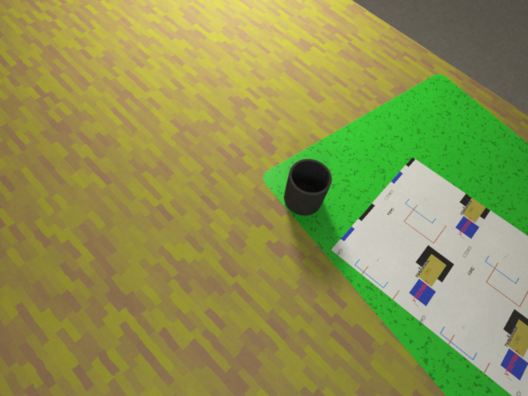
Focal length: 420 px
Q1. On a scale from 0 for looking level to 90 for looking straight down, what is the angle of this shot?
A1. around 59 degrees

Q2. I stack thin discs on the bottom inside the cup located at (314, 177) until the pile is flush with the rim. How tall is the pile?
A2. around 5.3 cm

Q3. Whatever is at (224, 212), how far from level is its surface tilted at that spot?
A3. around 0 degrees

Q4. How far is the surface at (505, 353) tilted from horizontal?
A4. around 0 degrees

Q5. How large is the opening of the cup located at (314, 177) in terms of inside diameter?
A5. around 4.8 cm

